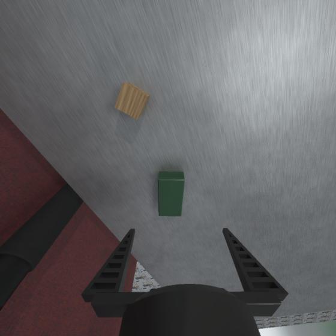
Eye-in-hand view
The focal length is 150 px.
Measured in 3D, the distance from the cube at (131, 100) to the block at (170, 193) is 14 cm.
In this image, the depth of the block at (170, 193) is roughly 23 cm.
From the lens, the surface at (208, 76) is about 17 cm away.
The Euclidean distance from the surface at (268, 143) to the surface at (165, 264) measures 35 cm.
